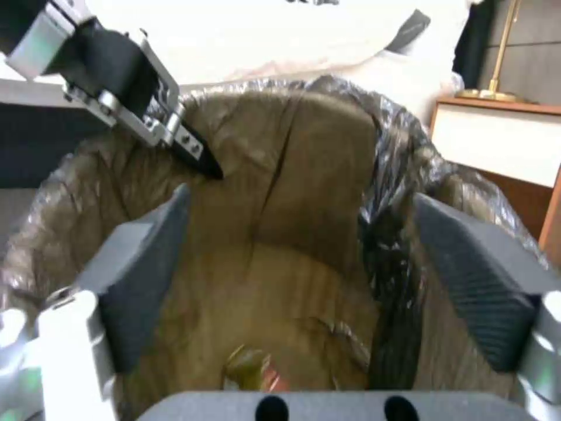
<question>Looking at this photo, would you say the spot at column 170, row 47 is nearer to the camera than the spot at column 530, row 109? Reply YES or NO.</question>
<answer>YES</answer>
<question>Range to the spot at column 209, row 77? I need it in millimetres. A rough figure will do. Tell me briefly.</question>
<answer>Depth: 592 mm.</answer>
<question>Tell me the distance from the viewpoint to the spot at column 534, row 187. I need it in millimetres. A rough figure will do. Tell me briefly.</question>
<answer>Roughly 803 mm.</answer>
<question>How far is the spot at column 209, row 77 to the spot at column 170, row 47? I need it in millimetres. A rough figure will do. Answer in a sentence.</question>
<answer>I'd say 85 mm.</answer>
<question>Give me the depth of the spot at column 539, row 128. I need it in millimetres. A rough figure will do. Answer in a sentence.</question>
<answer>The spot at column 539, row 128 sits about 779 mm away.</answer>
<question>Depth check: which is nearer the camera, the spot at column 41, row 147 or the spot at column 468, row 79? Answer in a sentence.</question>
<answer>The nearer one is the spot at column 41, row 147.</answer>
<question>how far is the spot at column 530, row 109 from the spot at column 41, row 147 in real life
I need it in millimetres. A rough figure will do. Answer in a sentence.</question>
<answer>I'd say 1185 mm.</answer>
<question>From the spot at column 468, row 79, how far is the spot at column 539, row 128? I need it in millimetres. A rough figure will do. Tell me briefly.</question>
<answer>~436 mm</answer>
